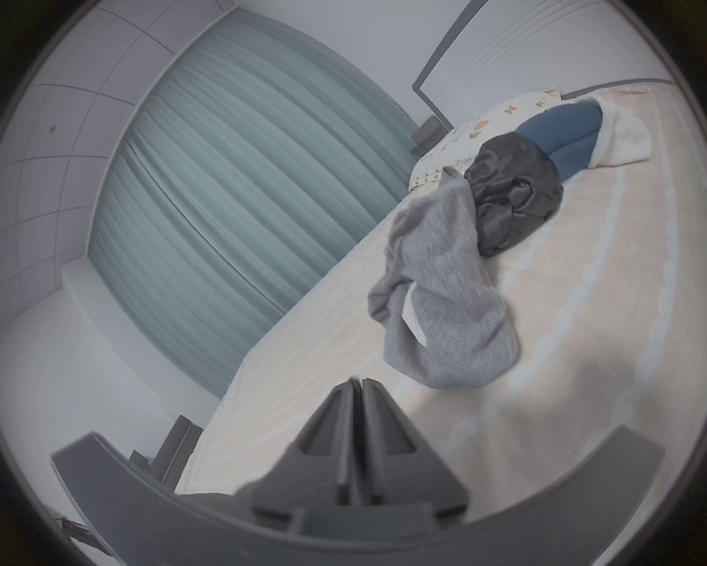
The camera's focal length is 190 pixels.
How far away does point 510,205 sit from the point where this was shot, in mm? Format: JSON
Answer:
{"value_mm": 175}
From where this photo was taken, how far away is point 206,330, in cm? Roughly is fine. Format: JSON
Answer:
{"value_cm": 151}
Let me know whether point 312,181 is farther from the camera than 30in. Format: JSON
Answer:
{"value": true}
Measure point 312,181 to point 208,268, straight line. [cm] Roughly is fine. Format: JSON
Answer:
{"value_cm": 107}
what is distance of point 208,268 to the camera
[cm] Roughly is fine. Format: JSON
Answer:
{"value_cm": 132}
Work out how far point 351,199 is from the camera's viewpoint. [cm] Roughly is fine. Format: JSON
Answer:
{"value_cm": 124}
